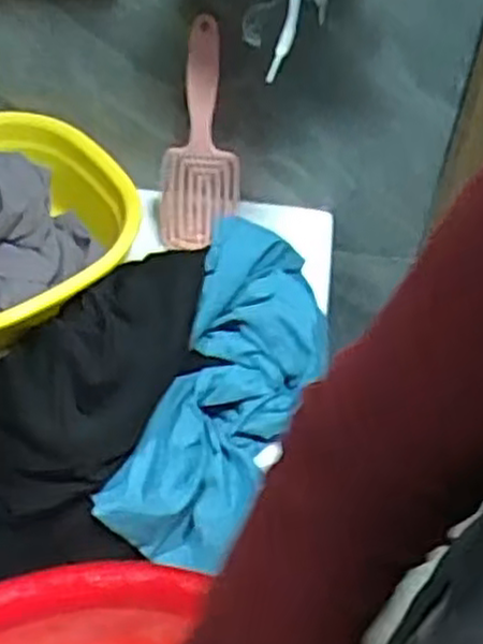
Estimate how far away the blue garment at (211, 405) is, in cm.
67.3
